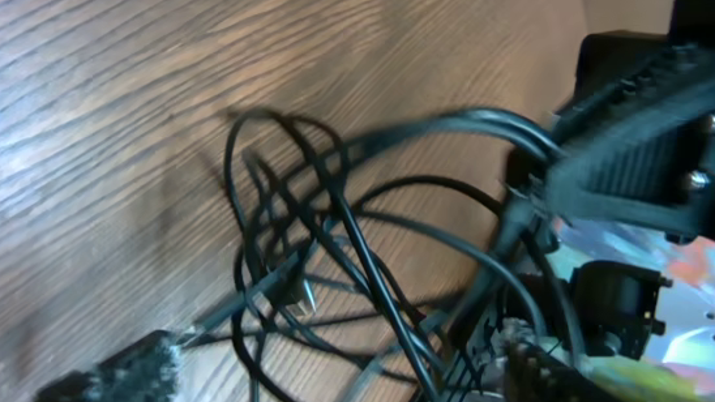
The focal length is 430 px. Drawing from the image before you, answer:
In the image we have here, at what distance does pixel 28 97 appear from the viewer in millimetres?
197

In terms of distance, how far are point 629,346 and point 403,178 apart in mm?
250

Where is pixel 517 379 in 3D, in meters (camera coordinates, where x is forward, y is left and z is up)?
(0.090, -0.034, -0.038)

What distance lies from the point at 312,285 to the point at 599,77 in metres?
0.235

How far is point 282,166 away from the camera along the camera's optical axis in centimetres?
30.5

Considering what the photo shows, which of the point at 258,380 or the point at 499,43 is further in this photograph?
the point at 499,43

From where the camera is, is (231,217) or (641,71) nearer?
(641,71)

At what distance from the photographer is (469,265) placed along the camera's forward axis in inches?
19.43

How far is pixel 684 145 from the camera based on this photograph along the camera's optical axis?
0.144m

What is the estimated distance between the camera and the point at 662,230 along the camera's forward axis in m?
0.153

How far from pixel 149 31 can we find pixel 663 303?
458 mm

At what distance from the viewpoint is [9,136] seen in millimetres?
192

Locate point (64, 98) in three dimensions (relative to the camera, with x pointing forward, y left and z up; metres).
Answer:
(0.208, 0.148, 0.052)

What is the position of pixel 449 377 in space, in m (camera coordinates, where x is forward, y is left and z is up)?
(0.431, -0.093, -0.180)

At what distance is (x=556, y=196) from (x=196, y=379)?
23.3 centimetres

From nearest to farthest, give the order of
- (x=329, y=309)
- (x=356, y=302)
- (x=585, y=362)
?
(x=329, y=309)
(x=356, y=302)
(x=585, y=362)

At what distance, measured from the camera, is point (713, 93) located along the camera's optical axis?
0.134m

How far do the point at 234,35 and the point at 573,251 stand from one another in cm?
110.0

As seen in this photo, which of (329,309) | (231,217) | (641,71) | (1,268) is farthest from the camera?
(329,309)

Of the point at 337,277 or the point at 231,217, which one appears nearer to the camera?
the point at 231,217

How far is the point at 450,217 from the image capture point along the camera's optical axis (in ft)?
1.524

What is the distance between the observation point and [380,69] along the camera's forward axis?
14.91 inches
